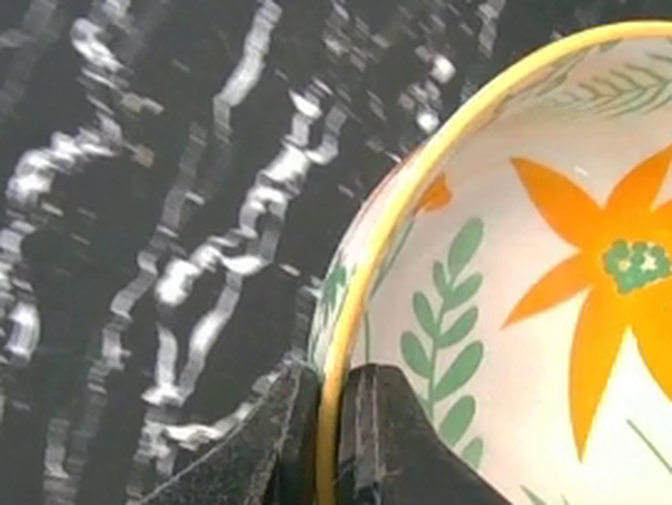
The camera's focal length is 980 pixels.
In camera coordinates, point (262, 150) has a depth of 0.421 metres.
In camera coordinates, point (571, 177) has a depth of 0.185 metres.
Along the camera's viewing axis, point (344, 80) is 0.408 metres out.
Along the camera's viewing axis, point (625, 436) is 0.195 metres out.
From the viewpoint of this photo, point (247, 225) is 0.417 metres away.
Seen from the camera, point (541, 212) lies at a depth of 0.188 metres.
